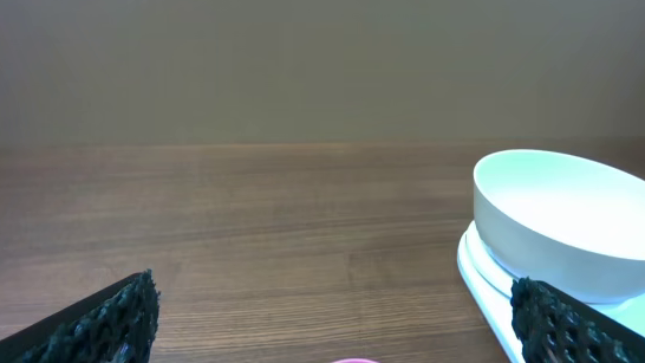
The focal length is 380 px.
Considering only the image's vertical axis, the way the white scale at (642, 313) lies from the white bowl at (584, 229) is down.
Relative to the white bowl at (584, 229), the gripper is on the left.
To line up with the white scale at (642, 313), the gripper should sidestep right.
